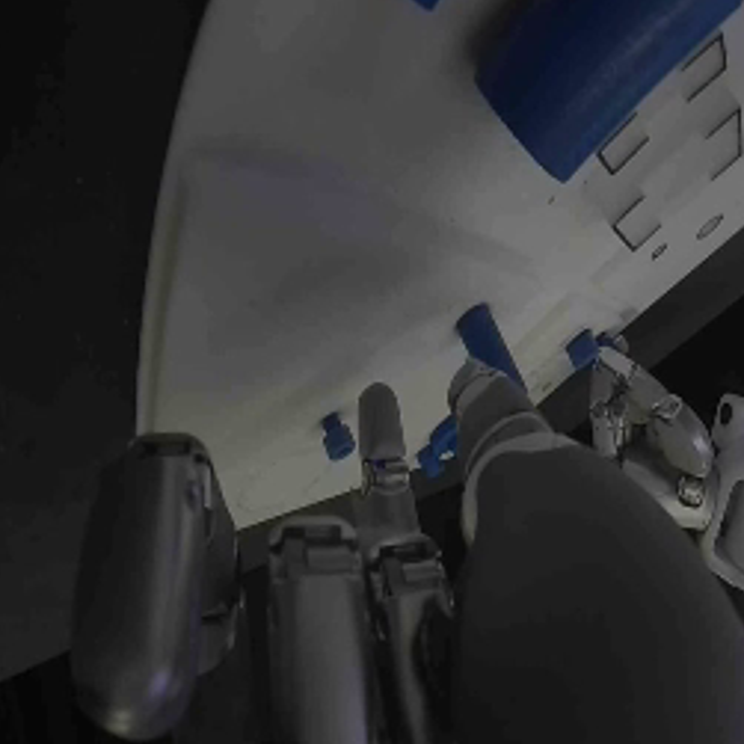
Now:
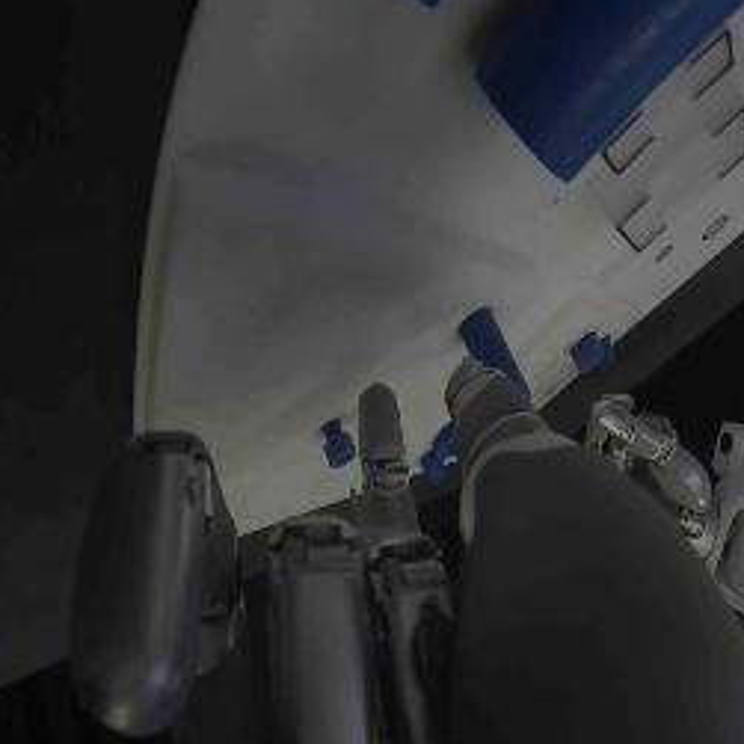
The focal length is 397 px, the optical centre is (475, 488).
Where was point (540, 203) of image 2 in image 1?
[537, 201]
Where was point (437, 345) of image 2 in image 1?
[435, 340]
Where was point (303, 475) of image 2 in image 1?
[302, 468]
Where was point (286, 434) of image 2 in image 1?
[285, 425]
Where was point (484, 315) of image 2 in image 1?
[481, 311]
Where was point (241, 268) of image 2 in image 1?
[245, 263]
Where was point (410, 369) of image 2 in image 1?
[409, 363]
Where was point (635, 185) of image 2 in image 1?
[630, 184]
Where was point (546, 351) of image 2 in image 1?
[543, 347]
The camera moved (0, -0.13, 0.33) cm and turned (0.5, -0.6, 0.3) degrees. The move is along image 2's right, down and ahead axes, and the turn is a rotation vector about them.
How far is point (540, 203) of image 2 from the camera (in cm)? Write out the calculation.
Match in image 1: (537, 201)
Lens distortion: too large to triangulate
Depth by eye: about 14.5 cm
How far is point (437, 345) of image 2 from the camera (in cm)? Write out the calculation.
Match in image 1: (435, 340)
Lens distortion: too large to triangulate
Depth by eye: about 17.2 cm
